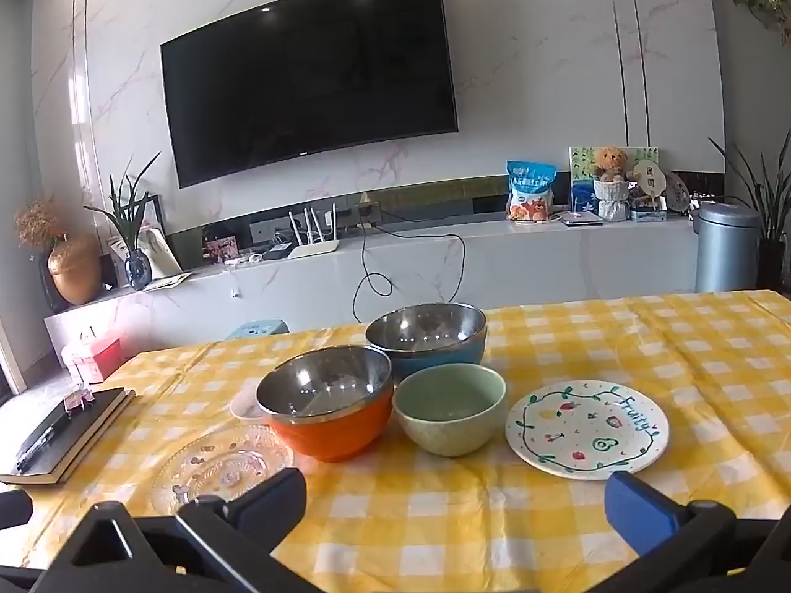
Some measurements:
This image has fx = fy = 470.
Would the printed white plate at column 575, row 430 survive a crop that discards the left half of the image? yes
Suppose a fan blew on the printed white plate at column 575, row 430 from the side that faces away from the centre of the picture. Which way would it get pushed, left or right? left
